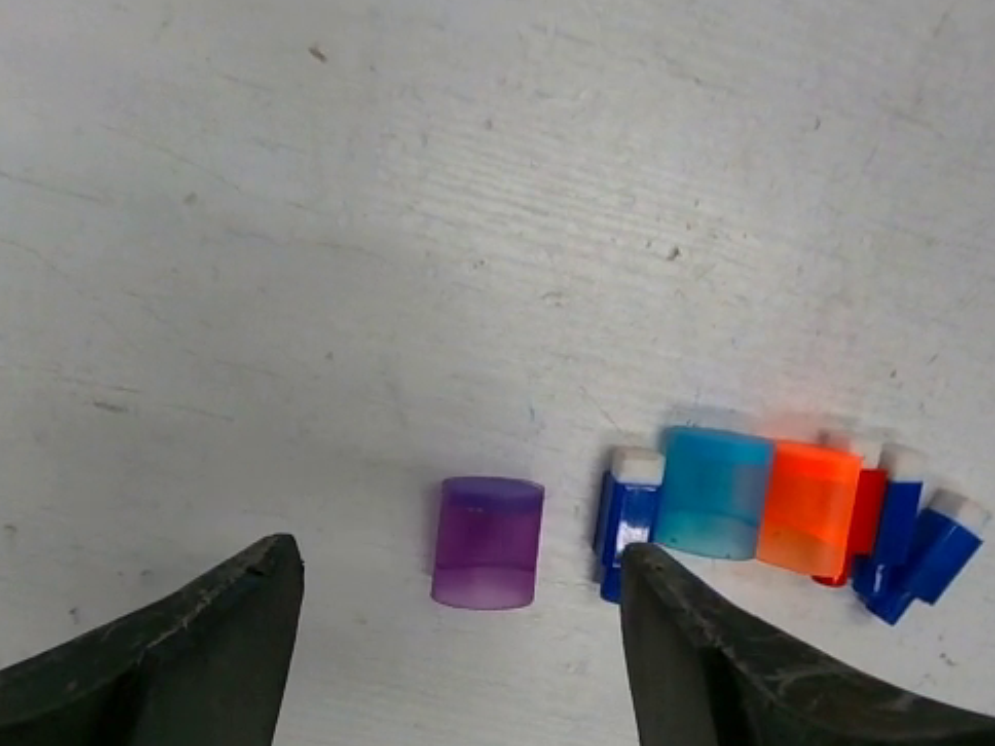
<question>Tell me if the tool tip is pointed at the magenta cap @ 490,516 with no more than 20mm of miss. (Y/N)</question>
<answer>N.</answer>
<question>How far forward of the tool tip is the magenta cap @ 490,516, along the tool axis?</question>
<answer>Roughly 3cm.</answer>
